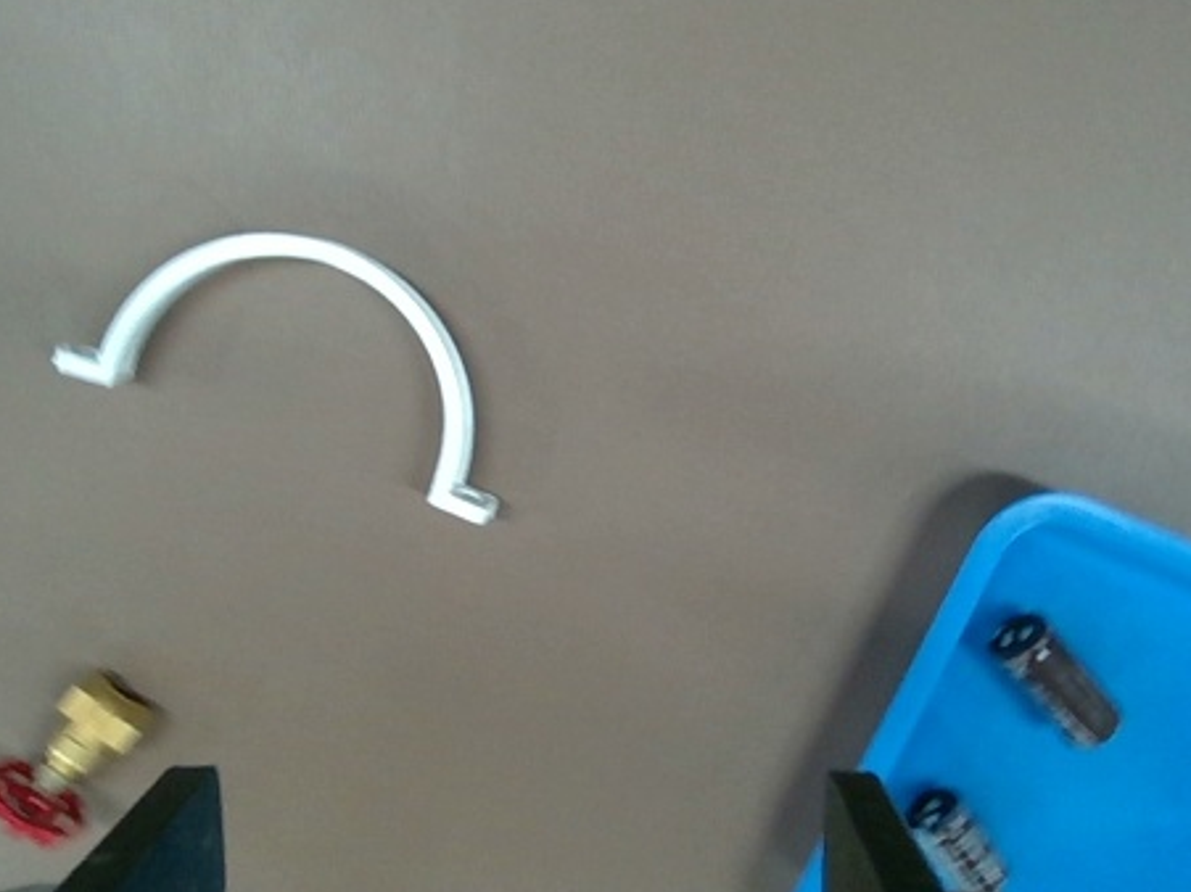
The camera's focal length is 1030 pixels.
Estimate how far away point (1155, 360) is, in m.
0.459
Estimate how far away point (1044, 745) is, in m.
0.494
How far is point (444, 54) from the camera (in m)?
0.435
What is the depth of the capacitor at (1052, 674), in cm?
45.7
